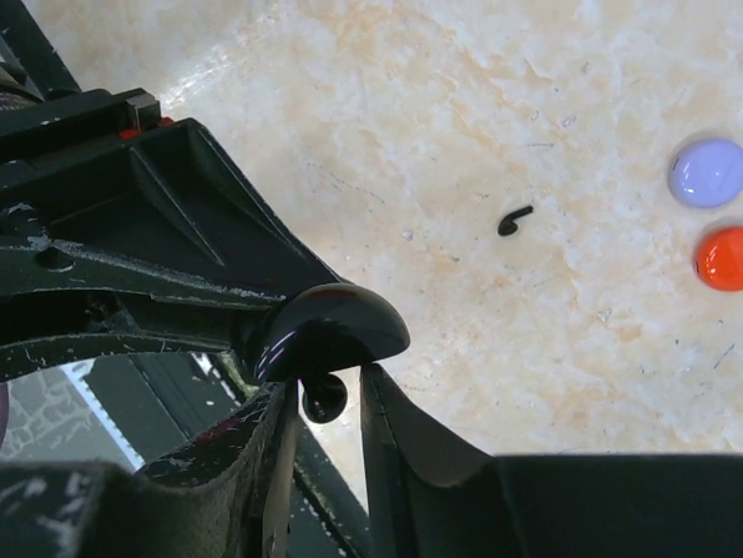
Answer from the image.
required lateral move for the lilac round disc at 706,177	right
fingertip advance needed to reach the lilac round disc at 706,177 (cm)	21
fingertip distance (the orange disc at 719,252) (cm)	36
